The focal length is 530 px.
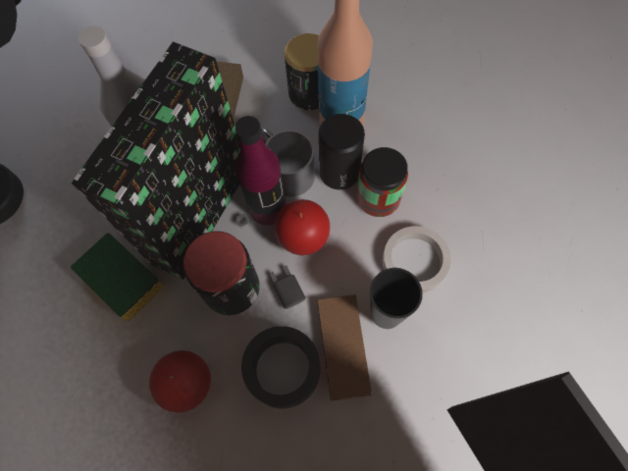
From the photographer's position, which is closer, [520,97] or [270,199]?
[270,199]

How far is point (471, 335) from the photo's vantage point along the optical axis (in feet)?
2.48

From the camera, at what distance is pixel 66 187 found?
33.80 inches

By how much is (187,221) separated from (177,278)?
117 millimetres

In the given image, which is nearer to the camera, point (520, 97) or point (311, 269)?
point (311, 269)

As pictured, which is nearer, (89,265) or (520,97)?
(89,265)

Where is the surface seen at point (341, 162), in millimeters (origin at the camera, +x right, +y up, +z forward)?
(40, 106, 759)

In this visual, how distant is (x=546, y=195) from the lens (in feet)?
2.74

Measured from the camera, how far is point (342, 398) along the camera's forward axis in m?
0.72

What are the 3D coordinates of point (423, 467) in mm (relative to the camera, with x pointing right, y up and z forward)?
(144, -306, 693)

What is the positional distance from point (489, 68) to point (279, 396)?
663 millimetres

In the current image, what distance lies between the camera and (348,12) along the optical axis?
2.141ft

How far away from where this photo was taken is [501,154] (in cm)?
86.3

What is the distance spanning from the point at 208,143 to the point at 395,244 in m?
0.32

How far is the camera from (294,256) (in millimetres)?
806

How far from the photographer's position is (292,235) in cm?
74.4

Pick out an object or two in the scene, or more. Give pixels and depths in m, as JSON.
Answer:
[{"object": "box", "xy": [343, 347], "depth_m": 0.733}, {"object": "bottle", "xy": [258, 173], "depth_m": 0.683}, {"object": "can", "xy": [340, 150], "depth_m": 0.734}, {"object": "mug", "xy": [292, 159], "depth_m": 0.864}]

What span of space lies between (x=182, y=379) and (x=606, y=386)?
0.58 metres
